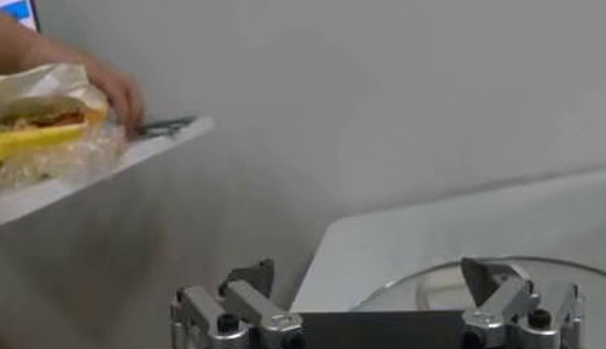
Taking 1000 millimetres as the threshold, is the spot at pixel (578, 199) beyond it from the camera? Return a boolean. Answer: false
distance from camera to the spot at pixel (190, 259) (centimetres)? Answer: 85.7 centimetres
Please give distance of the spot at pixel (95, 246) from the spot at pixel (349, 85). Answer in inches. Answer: 22.2 inches
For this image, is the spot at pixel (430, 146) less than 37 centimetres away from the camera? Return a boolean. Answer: false
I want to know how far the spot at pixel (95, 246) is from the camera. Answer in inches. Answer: 35.6 inches
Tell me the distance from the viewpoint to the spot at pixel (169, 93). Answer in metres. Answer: 0.776 metres
